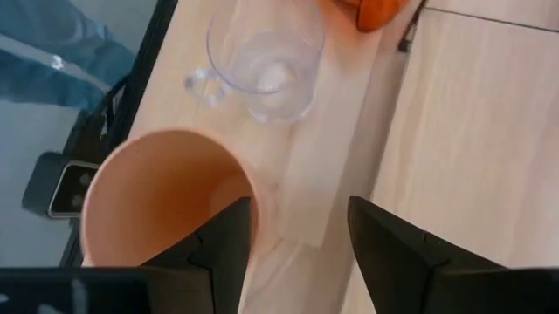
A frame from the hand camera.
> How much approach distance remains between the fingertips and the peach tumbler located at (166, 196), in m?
The peach tumbler located at (166, 196): 0.048 m.
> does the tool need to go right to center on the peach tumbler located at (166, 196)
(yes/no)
No.
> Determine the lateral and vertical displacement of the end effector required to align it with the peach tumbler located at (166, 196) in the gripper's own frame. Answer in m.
It's 0.073 m left and 0.021 m down.
